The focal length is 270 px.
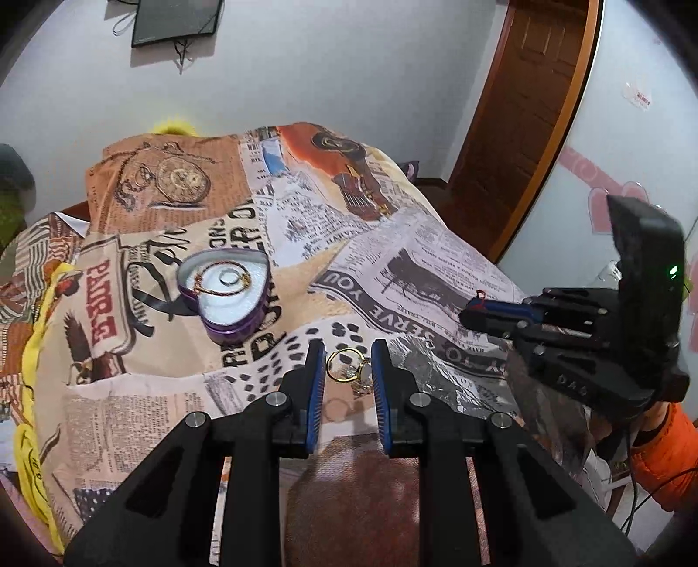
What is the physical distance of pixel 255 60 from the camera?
2.950 ft

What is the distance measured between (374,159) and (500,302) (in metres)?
0.613

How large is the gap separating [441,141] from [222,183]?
1932 millimetres

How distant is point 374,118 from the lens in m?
1.480

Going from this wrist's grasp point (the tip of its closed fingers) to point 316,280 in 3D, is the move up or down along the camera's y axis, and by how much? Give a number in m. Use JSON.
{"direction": "up", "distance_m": 0.035}

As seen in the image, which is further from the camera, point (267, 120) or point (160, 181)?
point (267, 120)

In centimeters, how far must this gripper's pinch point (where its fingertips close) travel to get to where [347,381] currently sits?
7.0

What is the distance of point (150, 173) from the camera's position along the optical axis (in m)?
0.392

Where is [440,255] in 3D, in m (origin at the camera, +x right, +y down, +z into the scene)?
(0.133, -0.038, 0.378)

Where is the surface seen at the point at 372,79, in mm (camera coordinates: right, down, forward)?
(132, -1192, 1252)

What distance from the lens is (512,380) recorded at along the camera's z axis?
18.2 centimetres

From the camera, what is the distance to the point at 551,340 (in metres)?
0.121

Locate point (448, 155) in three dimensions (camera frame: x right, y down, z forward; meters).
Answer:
(0.850, -1.077, 2.021)

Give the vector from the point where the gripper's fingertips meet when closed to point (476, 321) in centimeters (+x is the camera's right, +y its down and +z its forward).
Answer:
(8.8, -0.7, 4.0)

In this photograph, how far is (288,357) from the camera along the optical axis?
196 millimetres

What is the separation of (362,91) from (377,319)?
1.562 metres

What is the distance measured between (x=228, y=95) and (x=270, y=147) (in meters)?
0.717

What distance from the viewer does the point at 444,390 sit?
18.8cm

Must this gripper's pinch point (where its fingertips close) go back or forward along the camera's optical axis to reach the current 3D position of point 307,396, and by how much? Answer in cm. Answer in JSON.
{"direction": "back", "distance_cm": 4.9}

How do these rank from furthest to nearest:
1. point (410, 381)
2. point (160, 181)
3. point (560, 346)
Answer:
point (160, 181) > point (560, 346) > point (410, 381)

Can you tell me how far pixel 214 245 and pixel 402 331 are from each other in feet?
0.790

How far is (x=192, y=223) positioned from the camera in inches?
16.75

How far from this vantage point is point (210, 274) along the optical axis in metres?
0.248

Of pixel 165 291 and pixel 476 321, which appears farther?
pixel 165 291

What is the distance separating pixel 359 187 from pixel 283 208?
9.91 inches

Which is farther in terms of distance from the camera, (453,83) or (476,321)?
(453,83)

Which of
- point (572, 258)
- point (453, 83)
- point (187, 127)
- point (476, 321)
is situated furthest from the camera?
point (453, 83)
